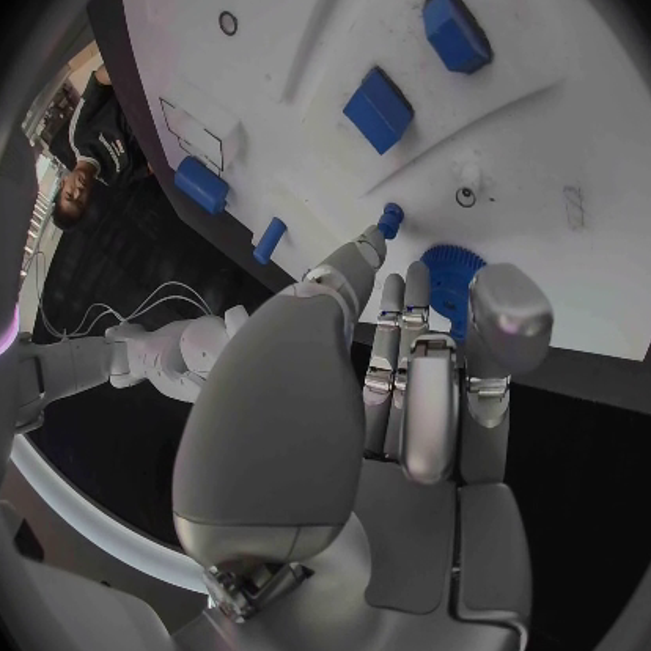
camera range to the surface at [464, 176] ... 7.6cm
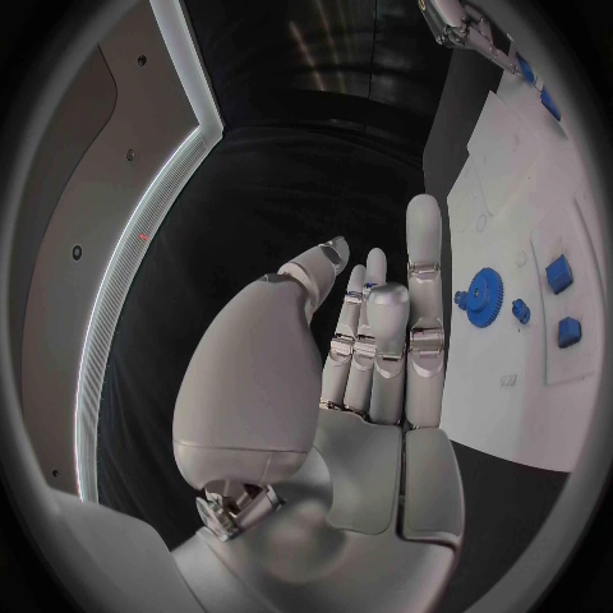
camera range to the surface at [204, 198] ... 92.9cm
